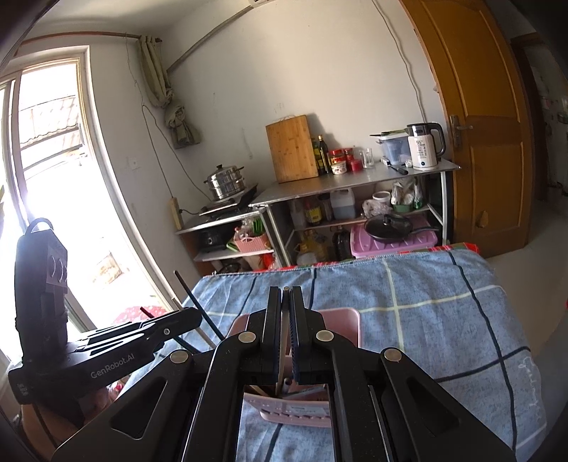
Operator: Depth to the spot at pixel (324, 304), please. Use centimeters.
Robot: Depth: 42.0 cm.
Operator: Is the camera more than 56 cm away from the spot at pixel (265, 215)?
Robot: Yes
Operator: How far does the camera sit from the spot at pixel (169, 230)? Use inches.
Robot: Somewhere near 56.2 in.
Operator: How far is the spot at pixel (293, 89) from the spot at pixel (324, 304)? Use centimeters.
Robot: The distance is about 144.0 cm.
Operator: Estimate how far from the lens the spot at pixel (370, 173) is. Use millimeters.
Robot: Looks like 1141 mm.
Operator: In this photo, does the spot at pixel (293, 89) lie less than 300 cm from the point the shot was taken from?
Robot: Yes
